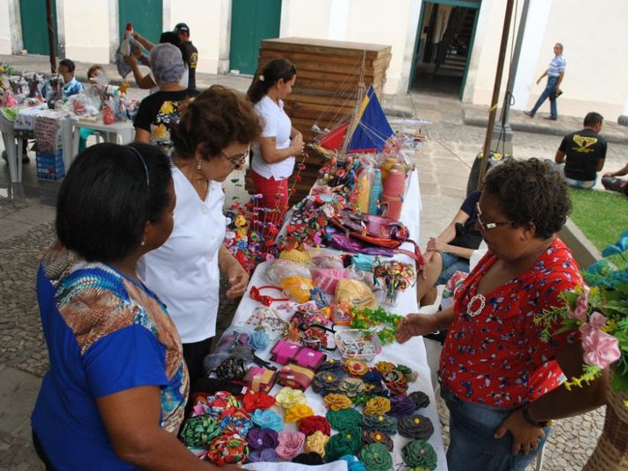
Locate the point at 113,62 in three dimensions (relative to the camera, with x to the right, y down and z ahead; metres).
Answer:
(-5.82, -5.02, 15.25)

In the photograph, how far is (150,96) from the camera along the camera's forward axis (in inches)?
153

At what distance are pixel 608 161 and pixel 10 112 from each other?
33.4 feet

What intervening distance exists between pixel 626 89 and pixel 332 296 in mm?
13817

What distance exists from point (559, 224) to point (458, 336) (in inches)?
19.8

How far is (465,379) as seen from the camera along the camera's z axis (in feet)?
5.96

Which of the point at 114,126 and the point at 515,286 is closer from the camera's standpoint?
the point at 515,286

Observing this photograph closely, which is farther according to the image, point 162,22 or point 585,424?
point 162,22

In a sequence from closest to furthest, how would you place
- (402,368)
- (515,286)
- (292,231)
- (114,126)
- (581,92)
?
(515,286), (402,368), (292,231), (114,126), (581,92)

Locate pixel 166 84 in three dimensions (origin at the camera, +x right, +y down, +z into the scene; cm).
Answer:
(-111, -113, 394)

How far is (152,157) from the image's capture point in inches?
49.9

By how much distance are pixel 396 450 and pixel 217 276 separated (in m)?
0.95

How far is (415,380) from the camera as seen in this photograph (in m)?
2.10

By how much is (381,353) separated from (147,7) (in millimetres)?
14903

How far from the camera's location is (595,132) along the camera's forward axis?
7261 millimetres

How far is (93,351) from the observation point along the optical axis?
1.06m

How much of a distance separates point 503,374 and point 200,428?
99cm

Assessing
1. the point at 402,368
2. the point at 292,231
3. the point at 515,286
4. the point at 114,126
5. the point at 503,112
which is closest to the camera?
the point at 515,286

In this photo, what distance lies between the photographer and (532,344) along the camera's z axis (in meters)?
1.63

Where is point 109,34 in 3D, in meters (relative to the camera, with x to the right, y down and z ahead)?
(-5.79, -5.68, 14.84)

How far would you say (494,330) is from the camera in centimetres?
171

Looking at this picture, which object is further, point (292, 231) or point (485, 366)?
point (292, 231)

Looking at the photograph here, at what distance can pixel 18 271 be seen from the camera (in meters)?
4.22
